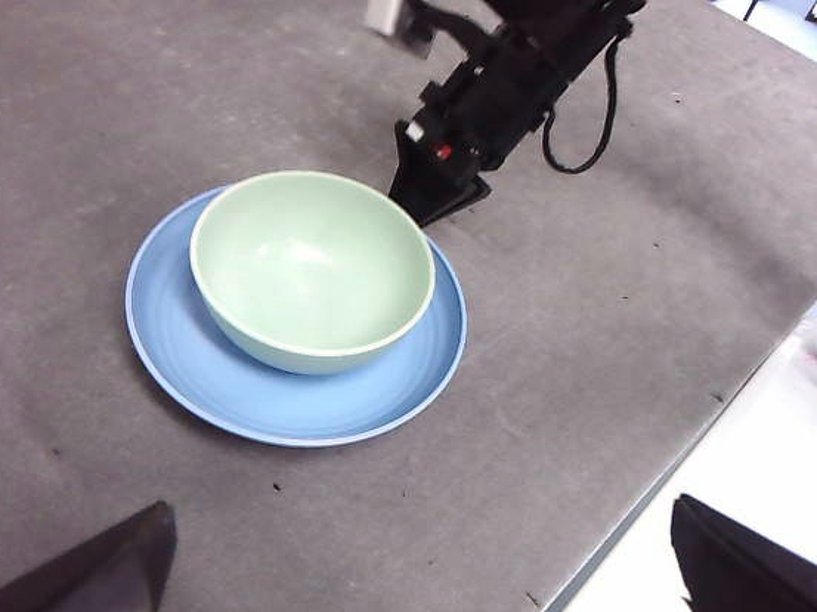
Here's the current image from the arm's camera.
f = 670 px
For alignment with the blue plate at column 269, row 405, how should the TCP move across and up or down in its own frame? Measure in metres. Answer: It's 0.097 m to the left and 0.102 m down.
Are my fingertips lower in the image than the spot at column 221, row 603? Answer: No.
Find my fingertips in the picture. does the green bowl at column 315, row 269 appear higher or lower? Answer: The green bowl at column 315, row 269 is higher in the picture.
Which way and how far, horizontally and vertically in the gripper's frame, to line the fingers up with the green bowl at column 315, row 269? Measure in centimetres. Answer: In the gripper frame, pointing the fingers straight at the green bowl at column 315, row 269 calls for a shift of 7.8 cm to the left and 3.5 cm down.
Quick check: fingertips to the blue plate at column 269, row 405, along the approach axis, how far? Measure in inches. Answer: Around 10.6 in forward.
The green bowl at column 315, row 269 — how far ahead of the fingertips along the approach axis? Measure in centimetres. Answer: About 34.8 cm, forward only.
